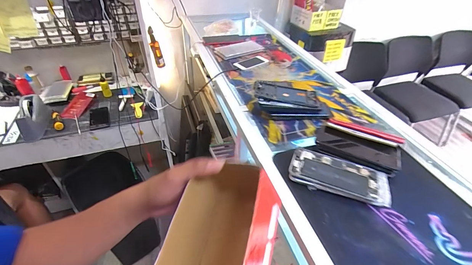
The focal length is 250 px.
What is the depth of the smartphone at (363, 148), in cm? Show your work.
Edge pixels: (315, 137), (401, 164)
Physical span across the line of sight ≈ 18.8 cm
Span in the image = √((401 - 315)² + (164 - 137)²) = 90 px
Depth = focal length × physical span / span in the image = 250 × 18.8 / 90 = 52.2 cm
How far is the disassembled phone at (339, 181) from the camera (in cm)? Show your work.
Edge pixels: (289, 163), (391, 194)
Physical span across the line of sight ≈ 19.9 cm
Span in the image = √((391 - 289)² + (194 - 163)²) = 107 px
Depth = focal length × physical span / span in the image = 250 × 19.9 / 107 = 46.5 cm
